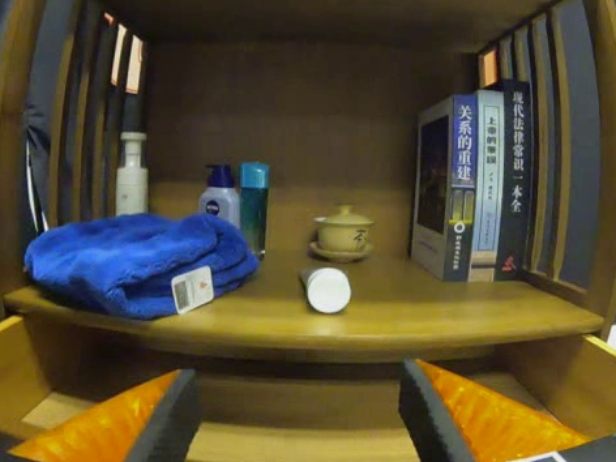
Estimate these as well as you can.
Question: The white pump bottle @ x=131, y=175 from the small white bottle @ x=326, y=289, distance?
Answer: Roughly 0.340 meters

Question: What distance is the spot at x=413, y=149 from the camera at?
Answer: Roughly 0.660 meters

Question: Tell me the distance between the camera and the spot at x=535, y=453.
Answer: Roughly 0.082 meters

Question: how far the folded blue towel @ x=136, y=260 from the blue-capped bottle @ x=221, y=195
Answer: Roughly 0.287 meters

